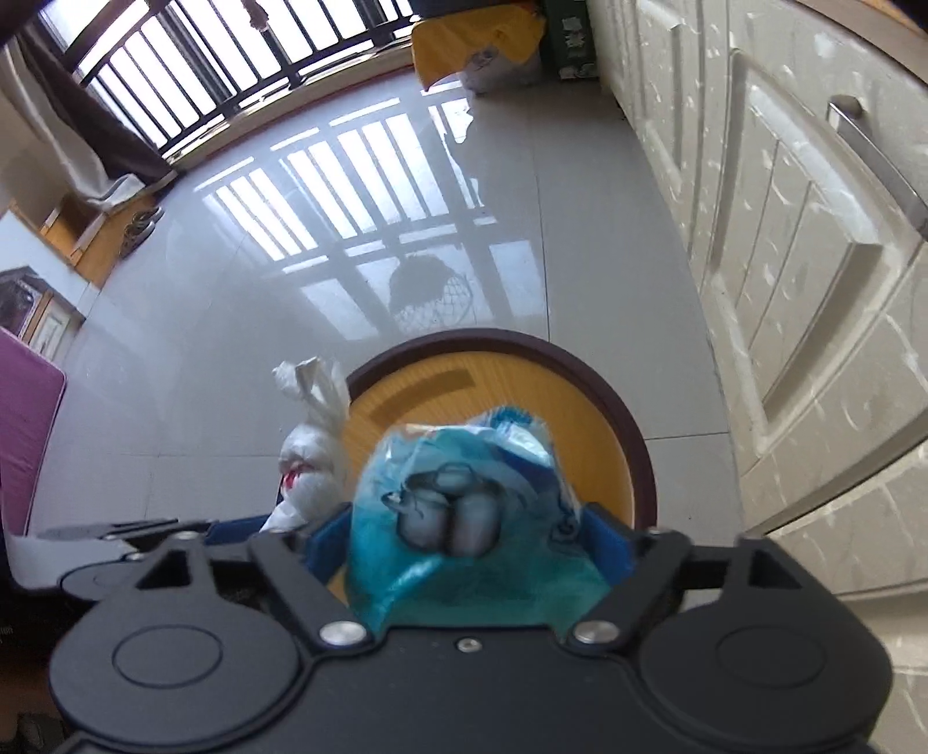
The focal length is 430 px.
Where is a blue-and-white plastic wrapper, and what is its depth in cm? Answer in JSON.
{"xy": [465, 519], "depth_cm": 11.4}
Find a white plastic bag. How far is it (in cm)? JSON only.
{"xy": [314, 459], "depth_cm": 20.6}
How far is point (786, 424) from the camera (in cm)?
25.2
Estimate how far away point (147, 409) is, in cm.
80.1
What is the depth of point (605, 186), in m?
0.686
